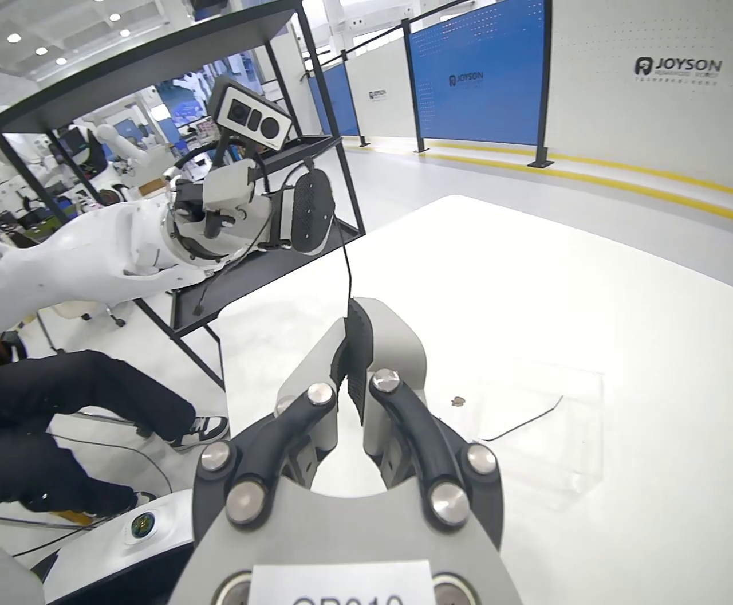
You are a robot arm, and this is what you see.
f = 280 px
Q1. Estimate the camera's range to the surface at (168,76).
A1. ~26.1 in.

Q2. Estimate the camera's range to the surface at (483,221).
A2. ~20.1 in.

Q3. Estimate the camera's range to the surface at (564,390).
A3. ~10.5 in.

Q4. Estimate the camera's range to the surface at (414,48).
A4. ~69.1 in.

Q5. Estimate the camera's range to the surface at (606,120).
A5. ~46.3 in.

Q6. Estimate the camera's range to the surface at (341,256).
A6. ~20.7 in.

